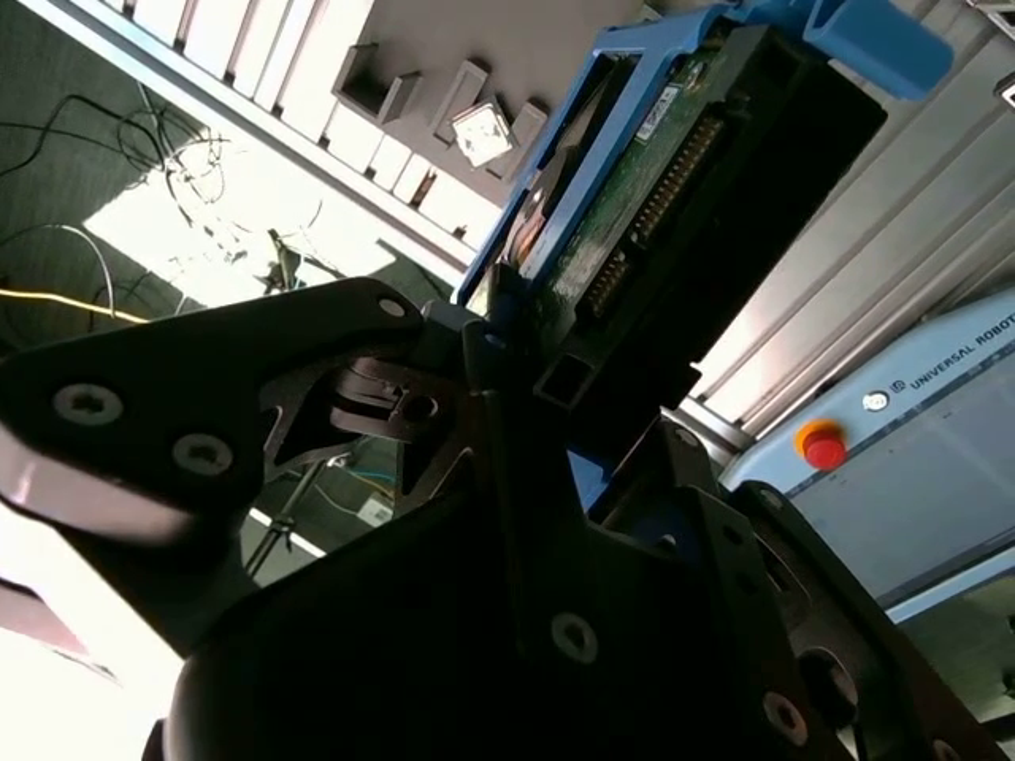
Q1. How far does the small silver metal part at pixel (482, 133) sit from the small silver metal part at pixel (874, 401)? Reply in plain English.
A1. Roughly 34.2 cm in a straight line.

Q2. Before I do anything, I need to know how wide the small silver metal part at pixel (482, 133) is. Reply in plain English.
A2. Somewhere near 3.5 cm.

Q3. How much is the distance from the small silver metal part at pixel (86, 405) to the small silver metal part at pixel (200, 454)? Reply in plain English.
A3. Around 1.4 cm.

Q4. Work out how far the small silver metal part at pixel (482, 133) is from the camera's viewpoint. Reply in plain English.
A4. Around 42.3 cm.

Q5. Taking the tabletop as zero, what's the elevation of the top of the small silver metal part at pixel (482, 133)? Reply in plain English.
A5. It reaches 2.0 cm.

